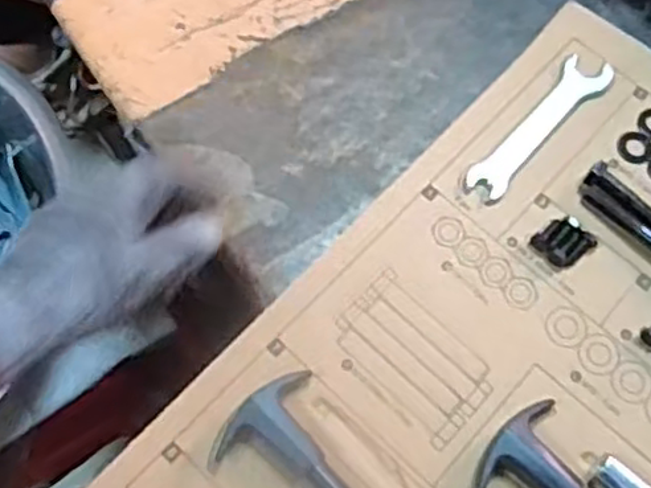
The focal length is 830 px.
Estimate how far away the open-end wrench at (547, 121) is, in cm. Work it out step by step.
Edge pixels: (609, 64), (479, 198)
Actual size across the view ~ 10.4 cm
Apparent size = sqrt((609 - 479)**2 + (198 - 64)**2) = 187 px
Distance = focal length * actual size / apparent size = 830 * 10.4 / 187 = 46.2 cm
